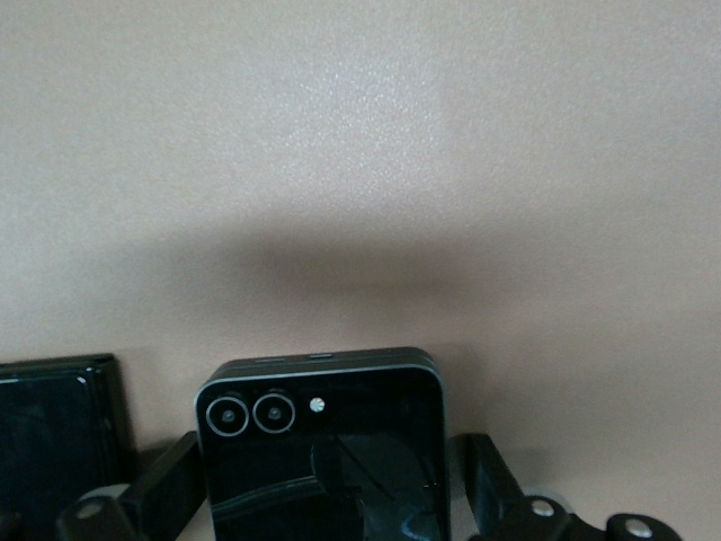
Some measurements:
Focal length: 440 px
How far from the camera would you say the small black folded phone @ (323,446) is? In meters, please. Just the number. 0.123
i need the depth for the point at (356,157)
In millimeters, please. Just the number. 125
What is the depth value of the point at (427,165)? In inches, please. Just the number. 4.9
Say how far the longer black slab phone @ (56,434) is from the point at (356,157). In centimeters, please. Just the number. 11.9
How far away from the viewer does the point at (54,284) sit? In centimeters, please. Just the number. 13.0
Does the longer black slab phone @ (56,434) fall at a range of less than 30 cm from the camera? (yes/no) Yes.
